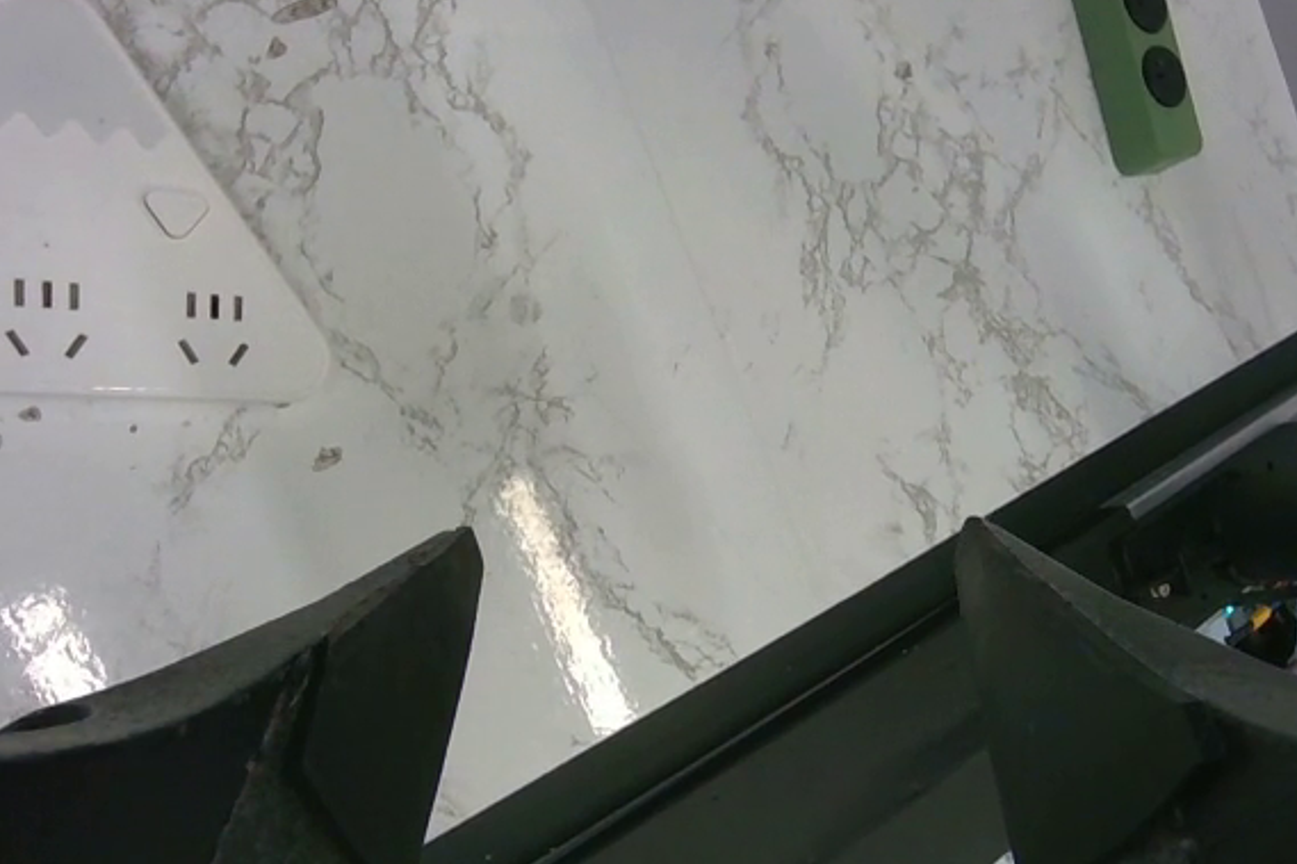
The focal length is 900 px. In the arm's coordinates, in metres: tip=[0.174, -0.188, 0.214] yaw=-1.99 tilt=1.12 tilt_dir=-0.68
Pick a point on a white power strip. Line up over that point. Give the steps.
White power strip: pixel (131, 286)
Where the gripper would land: (464, 575)
Offset right in the picture ≈ -0.108 m
Offset up in the picture ≈ 0.082 m
Picture right, in the arm's axes = (cos(yaw), sin(yaw)) = (cos(-1.99), sin(-1.99)) = (-0.407, -0.913)
Picture up, in the arm's axes = (-sin(yaw), cos(yaw)) = (0.913, -0.407)
Move = offset right * picture right + offset up * picture up = -0.108 * (-0.407, -0.913) + 0.082 * (0.913, -0.407) = (0.119, 0.065) m
Target = tip + move = (0.174, -0.188) + (0.119, 0.065) = (0.293, -0.123) m
Distance to move = sqrt(0.119^2 + 0.065^2) = 0.136 m
Already lined up (within 0.02 m)? 0.136 >= 0.02, so no
